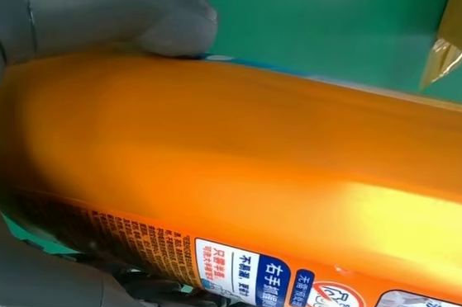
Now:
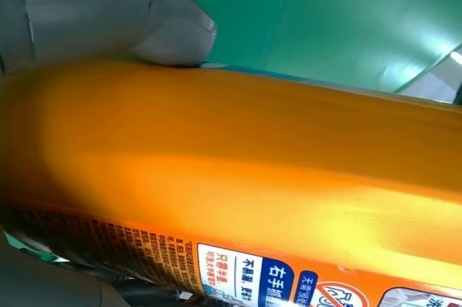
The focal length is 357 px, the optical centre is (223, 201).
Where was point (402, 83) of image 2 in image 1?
hidden
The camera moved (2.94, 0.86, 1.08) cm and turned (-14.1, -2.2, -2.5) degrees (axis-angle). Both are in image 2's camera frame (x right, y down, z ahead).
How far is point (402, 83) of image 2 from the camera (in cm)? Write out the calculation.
Match in image 1: hidden, so can't triangulate
Depth by eye ≈ 81.9 cm
